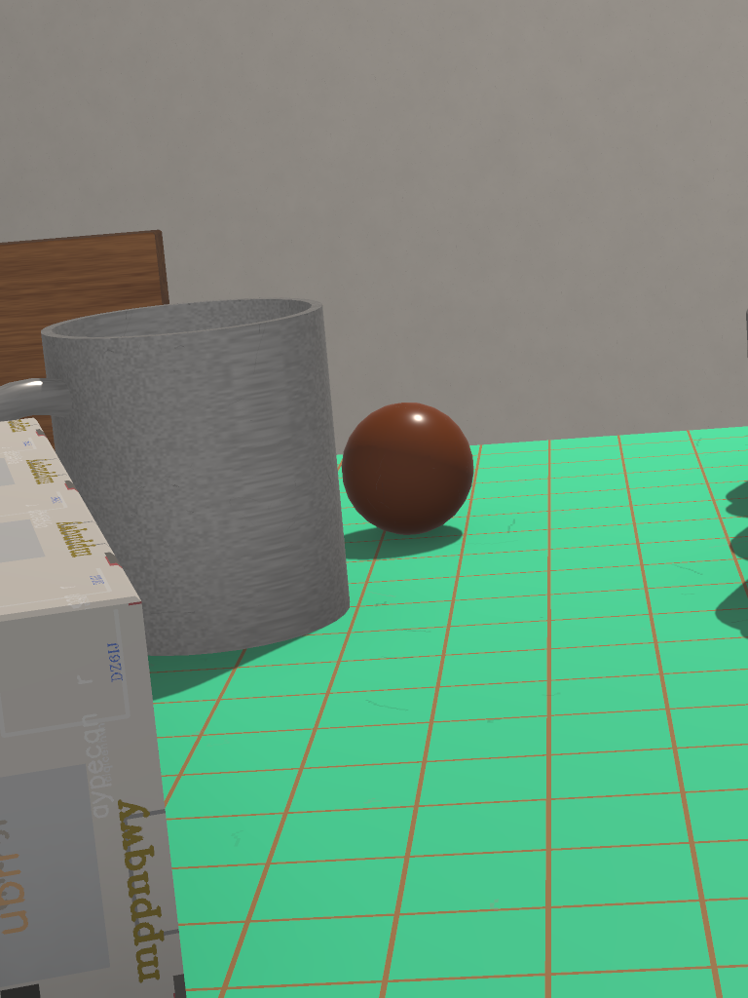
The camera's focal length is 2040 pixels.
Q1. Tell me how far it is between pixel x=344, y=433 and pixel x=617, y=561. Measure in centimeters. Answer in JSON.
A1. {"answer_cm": 341.8}

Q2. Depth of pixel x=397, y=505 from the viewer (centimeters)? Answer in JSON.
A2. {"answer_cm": 64.2}

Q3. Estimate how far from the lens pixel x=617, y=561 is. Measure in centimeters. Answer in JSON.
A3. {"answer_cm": 60.3}

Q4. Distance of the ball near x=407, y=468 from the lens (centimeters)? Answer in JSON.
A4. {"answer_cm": 63.8}

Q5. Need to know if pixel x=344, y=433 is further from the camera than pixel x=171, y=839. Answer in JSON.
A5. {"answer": true}

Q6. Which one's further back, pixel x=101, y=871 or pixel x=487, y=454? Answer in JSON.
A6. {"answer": "pixel x=487, y=454"}

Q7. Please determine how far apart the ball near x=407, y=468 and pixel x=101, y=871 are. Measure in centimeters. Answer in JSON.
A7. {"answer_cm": 32.6}

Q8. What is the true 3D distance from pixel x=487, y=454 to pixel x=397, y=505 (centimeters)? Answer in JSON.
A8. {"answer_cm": 15.0}

